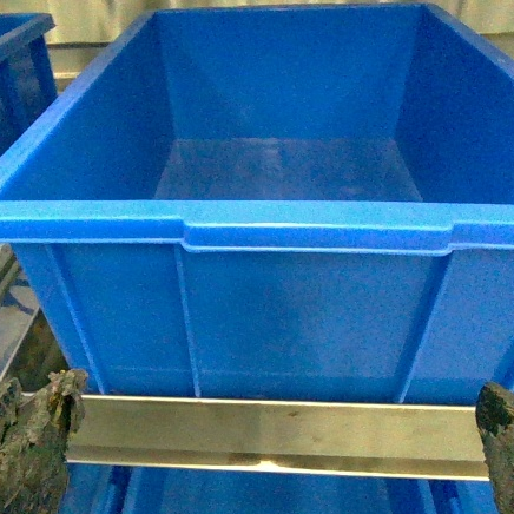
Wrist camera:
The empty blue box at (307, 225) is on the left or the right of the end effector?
The empty blue box at (307, 225)? right.

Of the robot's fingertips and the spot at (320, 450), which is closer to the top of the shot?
The robot's fingertips are closer to the top edge than the spot at (320, 450).

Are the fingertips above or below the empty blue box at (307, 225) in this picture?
The fingertips appear below the empty blue box at (307, 225) in the picture.

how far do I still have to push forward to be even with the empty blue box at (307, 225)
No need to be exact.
Around 12 cm forward.

